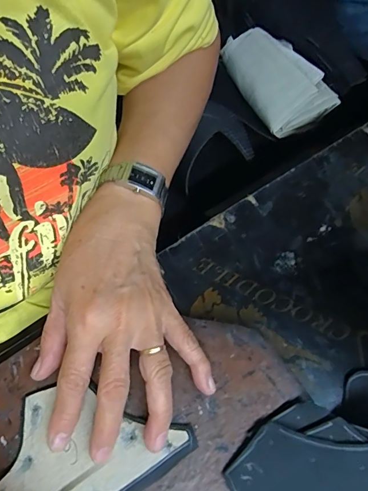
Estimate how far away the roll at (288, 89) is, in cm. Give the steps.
Opposite edges: (244, 31), (312, 122)
Actual span ≈ 18.1 cm
Apparent span = √((312 - 244)² + (122 - 31)²) = 114 px
Focal length ≈ 370 px
Depth = focal length × actual span / apparent span = 370 × 18.1 / 114 = 58.7 cm
